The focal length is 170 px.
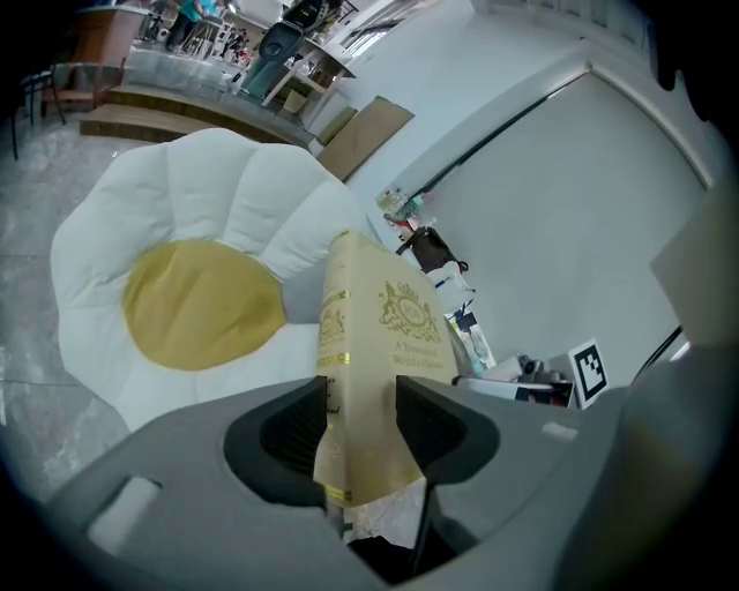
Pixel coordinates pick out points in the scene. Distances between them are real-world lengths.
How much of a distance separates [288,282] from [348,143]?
4.777 feet

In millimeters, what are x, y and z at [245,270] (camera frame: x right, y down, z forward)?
(-336, -60, 417)

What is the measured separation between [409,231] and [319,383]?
102.6cm

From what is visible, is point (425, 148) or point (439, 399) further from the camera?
point (425, 148)

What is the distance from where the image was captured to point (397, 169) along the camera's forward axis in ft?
3.19

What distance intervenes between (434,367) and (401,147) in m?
1.34

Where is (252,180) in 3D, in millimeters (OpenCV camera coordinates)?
(-340, -329, 403)

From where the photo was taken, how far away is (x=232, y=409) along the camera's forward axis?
50mm

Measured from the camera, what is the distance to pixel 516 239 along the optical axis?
0.78 metres

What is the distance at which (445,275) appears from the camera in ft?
2.69

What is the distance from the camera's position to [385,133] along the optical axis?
102.3 centimetres

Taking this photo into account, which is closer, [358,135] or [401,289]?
[401,289]

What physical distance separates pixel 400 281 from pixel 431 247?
961 millimetres

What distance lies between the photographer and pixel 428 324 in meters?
0.15

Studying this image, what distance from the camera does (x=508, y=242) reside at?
2.647ft

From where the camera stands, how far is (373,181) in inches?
43.25

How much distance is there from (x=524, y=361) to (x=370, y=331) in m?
1.00

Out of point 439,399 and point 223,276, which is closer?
point 439,399

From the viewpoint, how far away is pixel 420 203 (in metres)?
1.05

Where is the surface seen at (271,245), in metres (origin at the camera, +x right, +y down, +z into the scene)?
(-0.299, -0.147, 0.491)

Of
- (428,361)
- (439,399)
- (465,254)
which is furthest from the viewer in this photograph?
(465,254)

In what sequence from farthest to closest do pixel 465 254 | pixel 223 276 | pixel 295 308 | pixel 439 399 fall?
pixel 465 254 → pixel 295 308 → pixel 223 276 → pixel 439 399

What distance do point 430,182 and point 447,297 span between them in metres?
0.86
